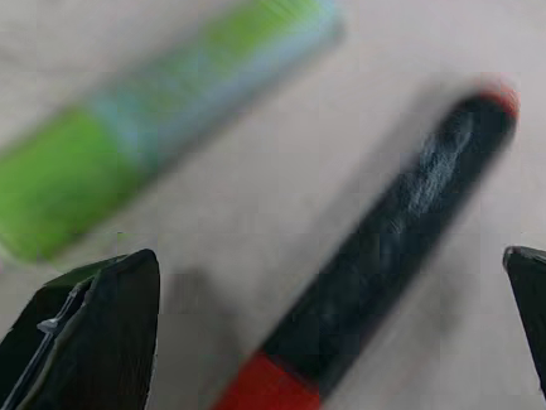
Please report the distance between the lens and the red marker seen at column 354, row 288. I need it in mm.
roughly 111 millimeters
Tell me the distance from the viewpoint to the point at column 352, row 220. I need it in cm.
roughly 13 centimeters
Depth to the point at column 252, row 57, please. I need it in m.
roughly 0.14 meters
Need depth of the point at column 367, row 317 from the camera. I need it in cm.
roughly 11 centimeters
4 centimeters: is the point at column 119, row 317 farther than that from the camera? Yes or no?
yes
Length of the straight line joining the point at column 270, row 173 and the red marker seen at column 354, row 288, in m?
roughly 0.04 meters
